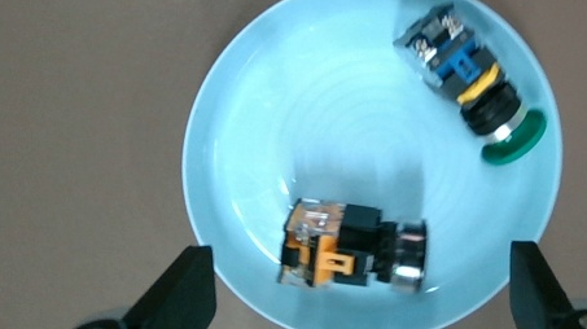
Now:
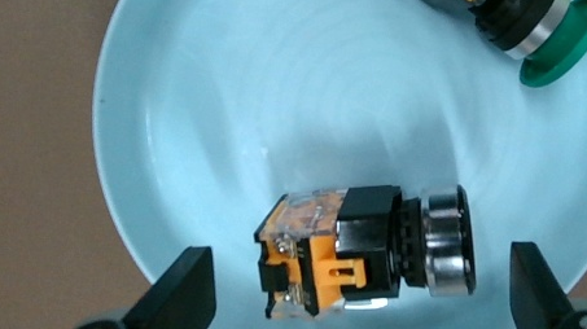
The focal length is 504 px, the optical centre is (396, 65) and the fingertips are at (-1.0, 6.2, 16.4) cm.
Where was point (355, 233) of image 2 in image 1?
[351, 238]
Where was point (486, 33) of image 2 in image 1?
[466, 121]
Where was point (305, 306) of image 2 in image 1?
[306, 280]
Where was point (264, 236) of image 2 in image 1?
[289, 227]
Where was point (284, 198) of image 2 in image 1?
[299, 201]
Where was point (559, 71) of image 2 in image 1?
[507, 160]
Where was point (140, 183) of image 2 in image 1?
[204, 171]
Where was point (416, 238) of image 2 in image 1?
[390, 250]
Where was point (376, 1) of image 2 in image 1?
[394, 79]
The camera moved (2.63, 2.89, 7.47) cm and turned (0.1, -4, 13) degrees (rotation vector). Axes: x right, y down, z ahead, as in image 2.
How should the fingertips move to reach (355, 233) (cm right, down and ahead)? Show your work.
Same point in image 1: (351, 238)
Lens distortion: small
Without the rotation = (351, 238) rotated by (-0.1, 4, -13) degrees = (426, 241)
Shift in x = 426 - 355 = 71 px
Pixels from centre = 426 - 396 = 30 px
Depth = (focal length × move right - pixels from centre × move ahead) / shift = (504 × 2.63 - 30 × 7.47) / 71 = (1325.52 - 224.1) / 71 = 1101.42 / 71 = 15.5 cm
Right of the camera = (x - centre x) × depth / focal length = (355 - 396) × 15.5 / 504 = -1.3 cm
Down from the camera = (y - centre y) × depth / focal length = (233 - 65) × 15.5 / 504 = 5.2 cm
From the fingertips = (right, down, depth) - fingertips = (-1.3, 5.2, 15.5) - (-1.0, 6.2, 16.4) = (-0.3, -1.0, -0.9) cm
Between the fingers? maybe
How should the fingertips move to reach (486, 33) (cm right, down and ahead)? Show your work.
Same point in image 1: (466, 121)
Lens distortion: small
Without the rotation = (466, 121) rotated by (-0.1, 4, -13) degrees = (513, 101)
Shift in y = 101 - 33 = 68 px
Pixels from centre = 101 - 65 = 36 px
Depth = (focal length × move down - pixels from centre × move ahead) / shift = (504 × 2.89 - 36 × 7.47) / 68 = (1456.56 - 268.92) / 68 = 1187.64 / 68 = 17.5 cm
Right of the camera = (x - centre x) × depth / focal length = (486 - 396) × 17.5 / 504 = 3.1 cm
Down from the camera = (y - centre y) × depth / focal length = (33 - 65) × 17.5 / 504 = -1.1 cm
From the fingertips = (right, down, depth) - fingertips = (3.1, -1.1, 17.5) - (-1.0, 6.2, 16.4) = (4.1, -7.3, 1.1) cm
Between the fingers? no
